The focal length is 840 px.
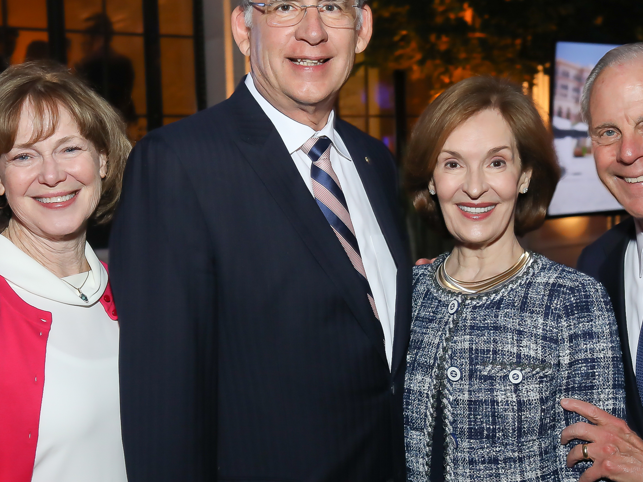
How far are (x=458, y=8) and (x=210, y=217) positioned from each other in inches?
237

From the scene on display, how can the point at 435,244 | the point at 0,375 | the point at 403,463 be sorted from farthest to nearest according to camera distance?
the point at 435,244
the point at 403,463
the point at 0,375

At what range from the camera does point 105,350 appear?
1734 millimetres

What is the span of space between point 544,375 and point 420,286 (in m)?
0.42

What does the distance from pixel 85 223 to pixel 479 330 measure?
0.91m

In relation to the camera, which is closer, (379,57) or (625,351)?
(625,351)

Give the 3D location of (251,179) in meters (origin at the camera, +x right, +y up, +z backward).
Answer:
(-0.14, 0.13, -1.73)

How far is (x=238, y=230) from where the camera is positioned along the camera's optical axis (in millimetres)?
1679

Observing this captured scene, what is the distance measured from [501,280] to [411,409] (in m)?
0.37

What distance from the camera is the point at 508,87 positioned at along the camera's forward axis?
2.01m

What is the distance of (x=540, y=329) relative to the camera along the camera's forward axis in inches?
72.1

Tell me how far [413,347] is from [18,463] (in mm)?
904

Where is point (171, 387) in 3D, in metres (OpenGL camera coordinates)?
(-0.28, -0.28, -1.57)

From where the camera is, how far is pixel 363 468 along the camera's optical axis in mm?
1774

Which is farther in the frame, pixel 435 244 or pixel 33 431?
pixel 435 244

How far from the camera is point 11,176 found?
5.71 ft

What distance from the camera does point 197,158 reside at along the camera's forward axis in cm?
169

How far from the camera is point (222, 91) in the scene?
28.4 ft

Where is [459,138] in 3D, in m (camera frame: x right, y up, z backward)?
(0.33, 0.24, -1.98)

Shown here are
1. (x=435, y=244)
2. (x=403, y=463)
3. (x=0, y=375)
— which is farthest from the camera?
(x=435, y=244)

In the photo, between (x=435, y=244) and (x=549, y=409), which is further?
(x=435, y=244)

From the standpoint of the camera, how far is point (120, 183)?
6.30ft

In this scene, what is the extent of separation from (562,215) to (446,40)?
1.86 m
